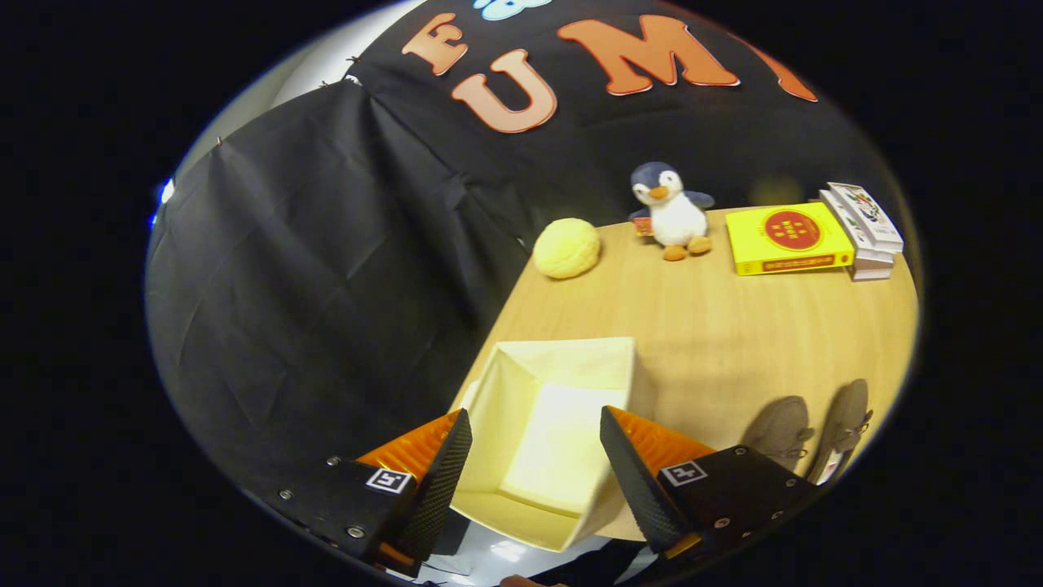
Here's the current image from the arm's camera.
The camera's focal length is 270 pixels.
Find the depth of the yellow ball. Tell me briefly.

Estimated at 60.1 centimeters.

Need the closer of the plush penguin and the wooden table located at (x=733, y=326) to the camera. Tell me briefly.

It's the wooden table.

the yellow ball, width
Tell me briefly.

About 16.5 centimeters.

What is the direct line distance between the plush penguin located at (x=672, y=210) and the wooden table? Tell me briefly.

I get 29.6 centimeters.

